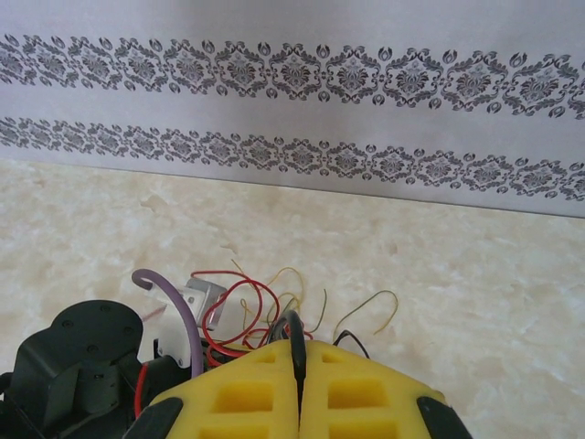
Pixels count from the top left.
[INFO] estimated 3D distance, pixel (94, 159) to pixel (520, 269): 25.9 inches
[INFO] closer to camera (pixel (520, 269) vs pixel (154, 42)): pixel (154, 42)
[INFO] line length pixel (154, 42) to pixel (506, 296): 19.9 inches
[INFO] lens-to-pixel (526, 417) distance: 15.0 inches
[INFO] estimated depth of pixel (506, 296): 17.5 inches
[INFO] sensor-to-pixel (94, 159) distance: 23.3 inches
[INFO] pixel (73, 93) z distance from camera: 18.4 inches
